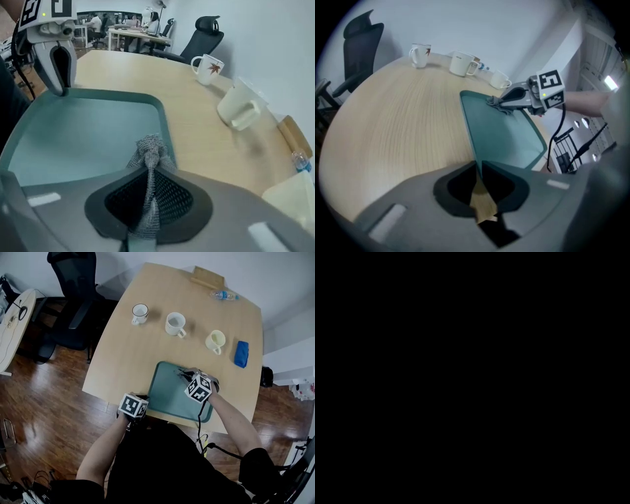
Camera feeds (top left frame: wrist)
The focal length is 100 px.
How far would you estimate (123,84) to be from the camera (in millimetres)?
217

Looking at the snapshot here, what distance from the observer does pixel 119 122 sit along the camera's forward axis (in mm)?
150

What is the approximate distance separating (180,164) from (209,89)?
300 mm

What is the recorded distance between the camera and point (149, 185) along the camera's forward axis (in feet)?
0.33

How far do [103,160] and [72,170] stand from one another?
0.04m

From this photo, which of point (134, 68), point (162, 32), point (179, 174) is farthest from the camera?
point (162, 32)

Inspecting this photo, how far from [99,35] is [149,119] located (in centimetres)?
422.0

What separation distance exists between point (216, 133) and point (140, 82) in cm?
20.9

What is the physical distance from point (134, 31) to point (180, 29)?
3.598 ft

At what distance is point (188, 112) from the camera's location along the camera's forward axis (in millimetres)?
207

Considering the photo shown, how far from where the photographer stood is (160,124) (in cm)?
16.7

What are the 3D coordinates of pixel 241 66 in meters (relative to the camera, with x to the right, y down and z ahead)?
(0.694, -0.473, 0.602)

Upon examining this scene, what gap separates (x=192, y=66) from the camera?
305 millimetres

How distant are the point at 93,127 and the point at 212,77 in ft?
1.20

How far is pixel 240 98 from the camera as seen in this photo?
16.7 cm

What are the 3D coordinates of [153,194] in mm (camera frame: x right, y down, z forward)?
(-4, 78, 103)

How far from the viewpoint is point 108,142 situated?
12.7cm

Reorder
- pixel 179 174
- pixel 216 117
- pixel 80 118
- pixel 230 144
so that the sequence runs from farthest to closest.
pixel 216 117, pixel 230 144, pixel 80 118, pixel 179 174

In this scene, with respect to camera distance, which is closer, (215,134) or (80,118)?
(80,118)

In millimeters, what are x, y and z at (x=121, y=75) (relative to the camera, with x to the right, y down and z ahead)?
(-97, -136, 241)

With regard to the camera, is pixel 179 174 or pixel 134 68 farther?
pixel 134 68

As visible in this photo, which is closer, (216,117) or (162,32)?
(216,117)

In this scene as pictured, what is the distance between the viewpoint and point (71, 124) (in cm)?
12.4
